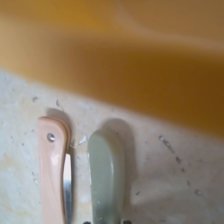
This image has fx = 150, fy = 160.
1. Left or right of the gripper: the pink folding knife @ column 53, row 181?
left
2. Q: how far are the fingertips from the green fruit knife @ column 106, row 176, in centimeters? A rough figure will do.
3
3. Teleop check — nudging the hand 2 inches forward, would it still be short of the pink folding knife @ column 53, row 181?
no
